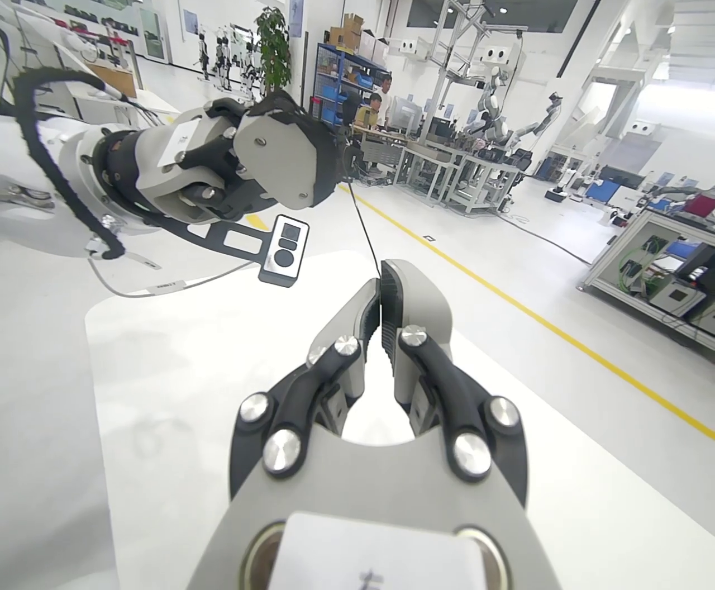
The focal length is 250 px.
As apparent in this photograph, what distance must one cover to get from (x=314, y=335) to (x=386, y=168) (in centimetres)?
442.9

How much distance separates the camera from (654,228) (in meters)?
2.30

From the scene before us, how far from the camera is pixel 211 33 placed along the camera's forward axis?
501.5cm

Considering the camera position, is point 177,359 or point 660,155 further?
point 660,155

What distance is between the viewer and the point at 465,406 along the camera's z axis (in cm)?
6.4

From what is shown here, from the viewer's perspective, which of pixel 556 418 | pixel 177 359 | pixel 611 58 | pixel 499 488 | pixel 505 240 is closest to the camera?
pixel 499 488

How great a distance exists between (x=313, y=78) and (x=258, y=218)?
3.58 meters

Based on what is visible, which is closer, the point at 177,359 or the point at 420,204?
the point at 177,359

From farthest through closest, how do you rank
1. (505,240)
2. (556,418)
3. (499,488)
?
(505,240), (556,418), (499,488)

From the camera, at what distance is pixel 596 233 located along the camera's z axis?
4682 mm

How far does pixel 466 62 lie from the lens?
3.87 m

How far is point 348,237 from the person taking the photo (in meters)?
2.40

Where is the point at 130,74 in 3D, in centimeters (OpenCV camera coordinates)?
(-188.9, -153.5, 188.7)

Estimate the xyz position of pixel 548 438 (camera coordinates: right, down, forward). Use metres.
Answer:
(0.310, 0.296, 0.454)

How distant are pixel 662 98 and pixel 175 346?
791.5 cm

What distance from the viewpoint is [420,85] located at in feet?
16.46

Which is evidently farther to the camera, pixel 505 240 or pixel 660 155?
pixel 660 155

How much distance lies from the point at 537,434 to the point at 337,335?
543 millimetres

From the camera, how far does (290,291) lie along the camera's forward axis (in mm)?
584

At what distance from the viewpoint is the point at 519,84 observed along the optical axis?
509.3 cm

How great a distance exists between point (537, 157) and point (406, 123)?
373.2cm

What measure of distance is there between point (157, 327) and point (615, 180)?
25.937 ft

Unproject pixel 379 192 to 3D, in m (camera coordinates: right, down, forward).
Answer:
(0.002, -1.257, 3.748)
